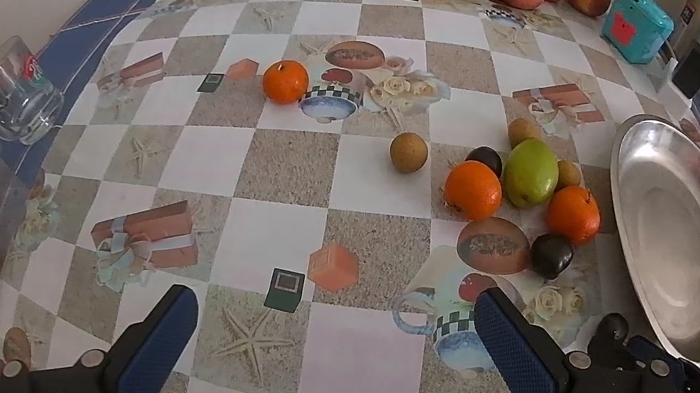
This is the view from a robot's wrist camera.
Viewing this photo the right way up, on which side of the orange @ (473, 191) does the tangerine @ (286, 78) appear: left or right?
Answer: left
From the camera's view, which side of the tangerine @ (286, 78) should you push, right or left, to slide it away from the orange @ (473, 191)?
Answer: right
